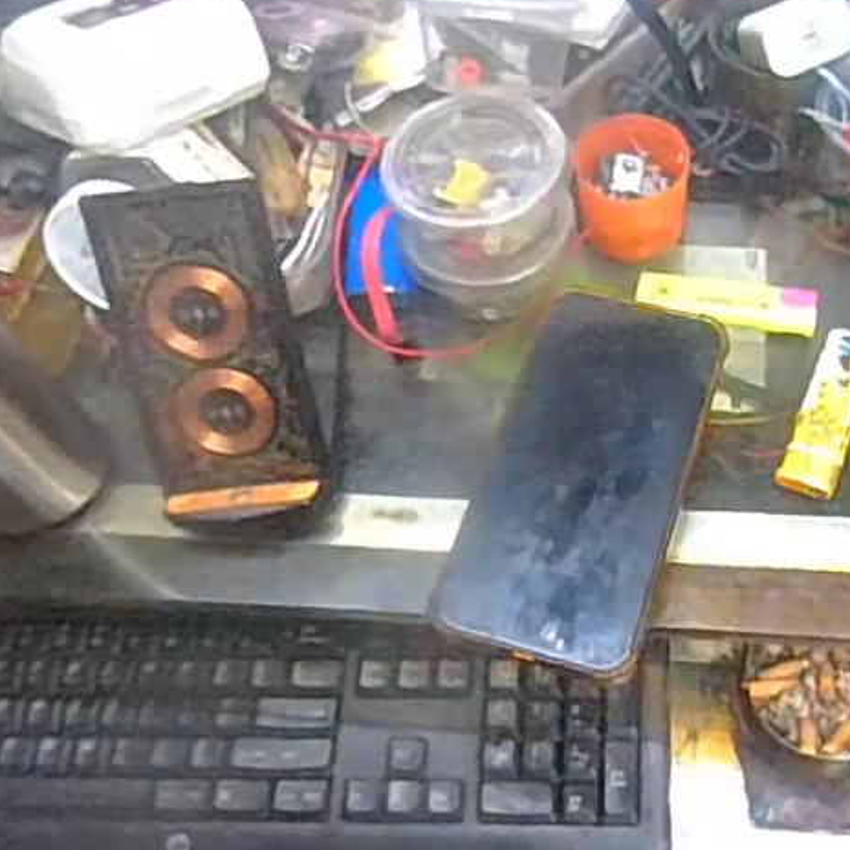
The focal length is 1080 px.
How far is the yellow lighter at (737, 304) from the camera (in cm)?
49.2
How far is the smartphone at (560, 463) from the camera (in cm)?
42.3
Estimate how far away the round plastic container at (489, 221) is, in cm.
48.9
